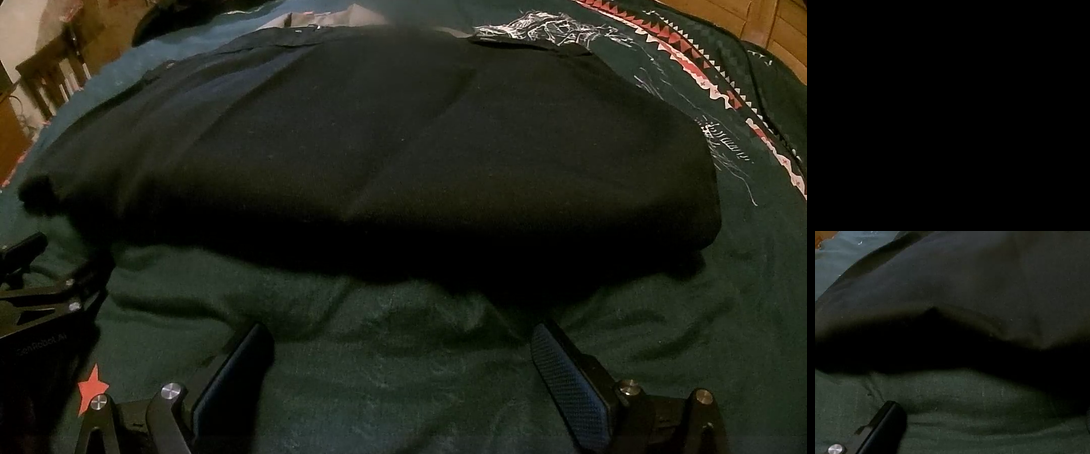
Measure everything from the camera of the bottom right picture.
Between the surface at column 850, row 394 and the surface at column 1039, row 433, the one closer to the camera is the surface at column 1039, row 433.
In this image, the depth of the surface at column 1058, row 444 is roughly 2.8 in.
Along the optical axis, the surface at column 837, row 374 is offset behind the surface at column 1063, row 419 by 1.9 in.
In camera coordinates, the surface at column 959, row 295 has a depth of 4.2 in.
Measured in 3D, the distance from the surface at column 837, row 374 to the surface at column 959, row 295 is 3.7 in.
From where the picture was taken, the surface at column 890, row 305 is about 4.2 in away.
The direct distance between the surface at column 1058, row 444 and the surface at column 850, row 394 works out to 4.4 in.
